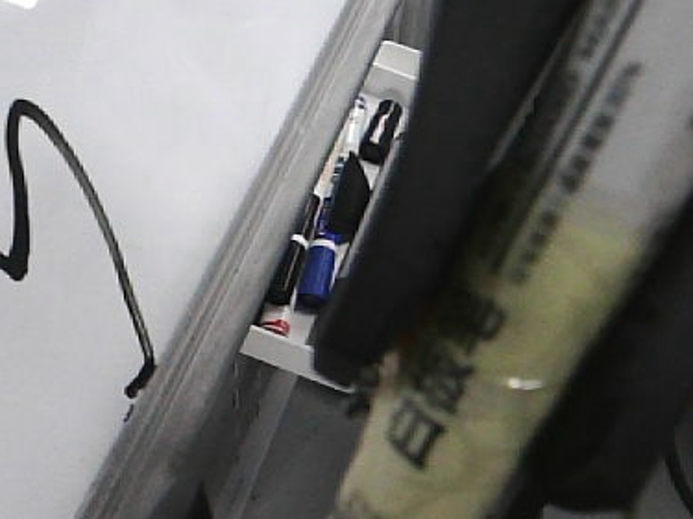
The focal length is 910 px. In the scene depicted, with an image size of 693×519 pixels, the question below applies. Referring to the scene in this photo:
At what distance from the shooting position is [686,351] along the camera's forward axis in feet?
0.28

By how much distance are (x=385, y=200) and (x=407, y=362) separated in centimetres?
1.6

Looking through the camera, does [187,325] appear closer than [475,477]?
No

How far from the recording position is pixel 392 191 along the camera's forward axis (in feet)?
0.27

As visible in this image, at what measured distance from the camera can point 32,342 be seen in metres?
0.21

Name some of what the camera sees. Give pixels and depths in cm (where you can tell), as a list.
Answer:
- small white tray (329, 259)
- marker (503, 344): 8.4 cm

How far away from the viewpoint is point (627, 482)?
0.289ft

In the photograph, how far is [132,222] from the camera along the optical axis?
0.797 ft

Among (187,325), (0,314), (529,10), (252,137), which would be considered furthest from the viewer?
(252,137)

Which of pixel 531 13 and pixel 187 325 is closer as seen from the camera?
pixel 531 13

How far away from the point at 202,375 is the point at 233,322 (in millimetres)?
20

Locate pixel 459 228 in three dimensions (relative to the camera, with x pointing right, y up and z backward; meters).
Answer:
(0.010, 0.003, -0.083)

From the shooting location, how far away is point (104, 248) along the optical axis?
0.23 meters

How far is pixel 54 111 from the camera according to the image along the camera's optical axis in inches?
9.03

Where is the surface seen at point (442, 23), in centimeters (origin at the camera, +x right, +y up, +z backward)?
(0.8, 2.1, -8.1)

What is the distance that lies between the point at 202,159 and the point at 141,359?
6.5 centimetres

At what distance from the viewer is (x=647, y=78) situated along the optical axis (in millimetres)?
79

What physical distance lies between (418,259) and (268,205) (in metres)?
0.20
